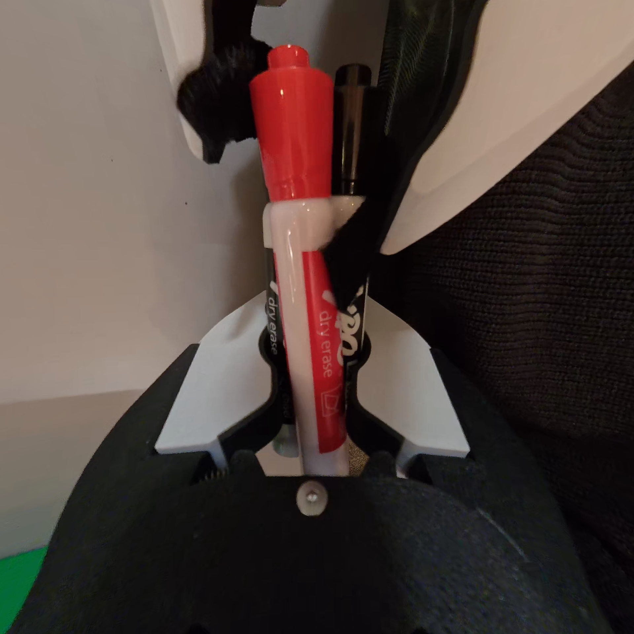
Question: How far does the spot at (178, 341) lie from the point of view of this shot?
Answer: The depth is 135mm.

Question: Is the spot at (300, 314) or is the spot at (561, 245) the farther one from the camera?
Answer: The spot at (561, 245) is deeper.

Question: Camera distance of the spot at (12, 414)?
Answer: Somewhere near 119mm.

